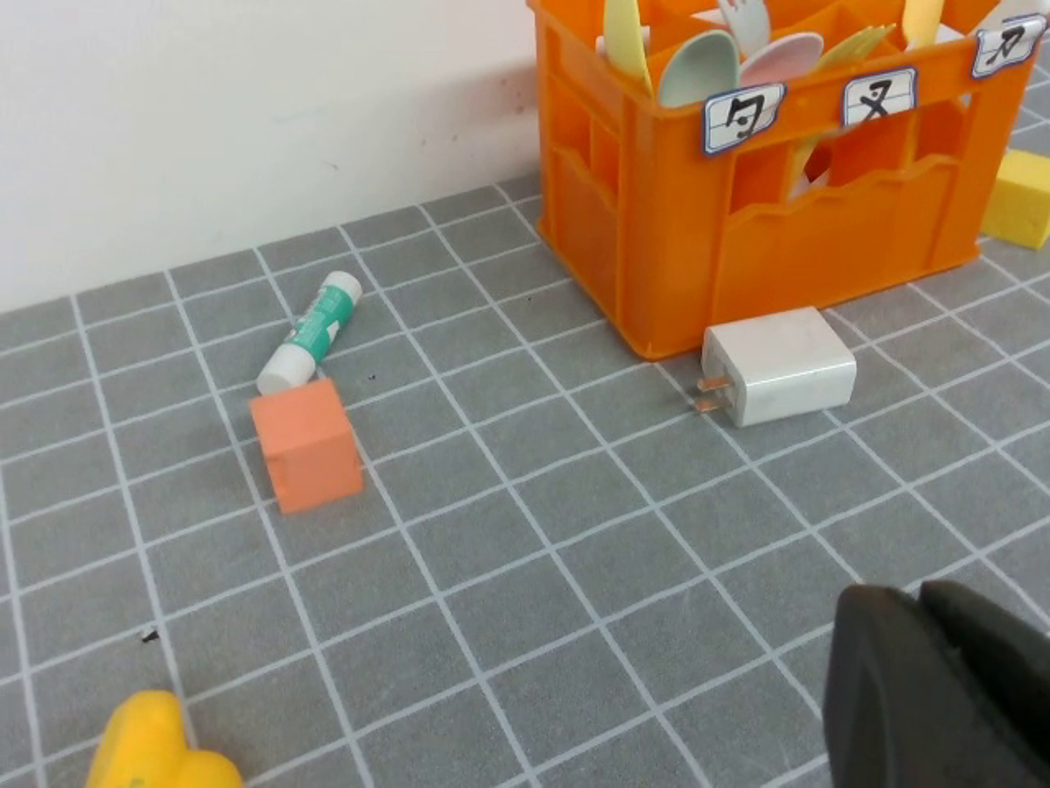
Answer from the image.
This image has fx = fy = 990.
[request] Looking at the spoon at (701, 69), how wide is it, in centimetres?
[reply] roughly 3.1 cm
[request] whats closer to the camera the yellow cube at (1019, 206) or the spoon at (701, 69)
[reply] the spoon
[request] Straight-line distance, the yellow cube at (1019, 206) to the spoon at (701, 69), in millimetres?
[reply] roughly 242 mm
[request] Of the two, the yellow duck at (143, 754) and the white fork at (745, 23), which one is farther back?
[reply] the white fork
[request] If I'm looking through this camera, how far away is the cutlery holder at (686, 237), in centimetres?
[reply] roughly 43.8 cm
